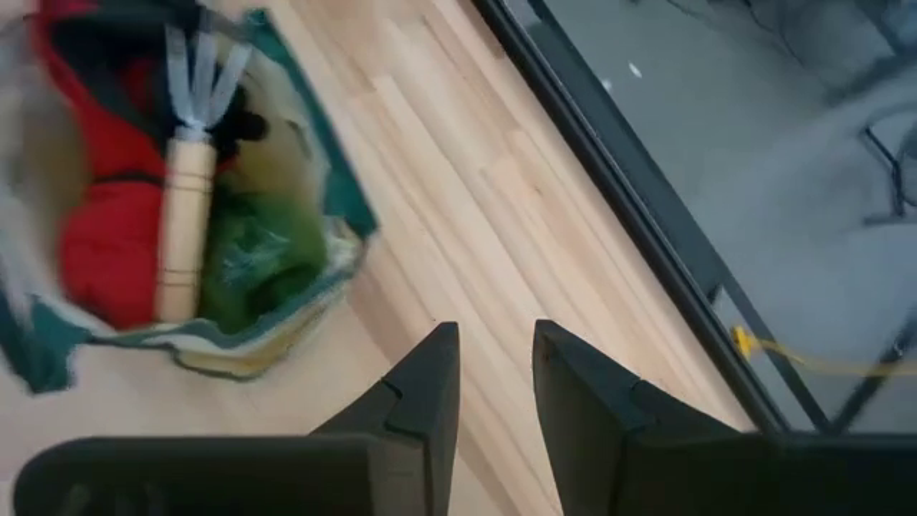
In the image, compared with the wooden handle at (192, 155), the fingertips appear lower.
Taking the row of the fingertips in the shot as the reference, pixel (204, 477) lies below it.
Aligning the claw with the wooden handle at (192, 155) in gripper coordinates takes 143 mm left and 24 mm up.
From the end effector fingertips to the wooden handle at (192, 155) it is 202 mm.
